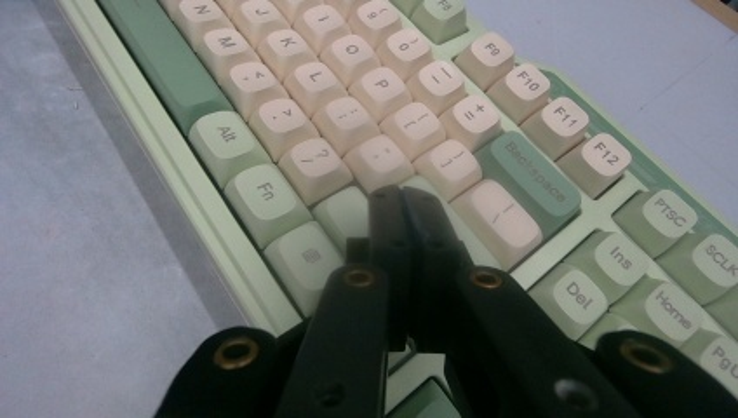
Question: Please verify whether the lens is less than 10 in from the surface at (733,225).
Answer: yes

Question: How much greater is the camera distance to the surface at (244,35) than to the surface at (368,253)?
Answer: roughly 2.3 in

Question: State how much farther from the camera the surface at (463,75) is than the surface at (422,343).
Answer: roughly 2.7 in

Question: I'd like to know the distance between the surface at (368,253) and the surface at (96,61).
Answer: roughly 4.9 in

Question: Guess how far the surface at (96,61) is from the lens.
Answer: roughly 5.2 in

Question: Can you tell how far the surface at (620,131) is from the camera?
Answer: roughly 5.8 in

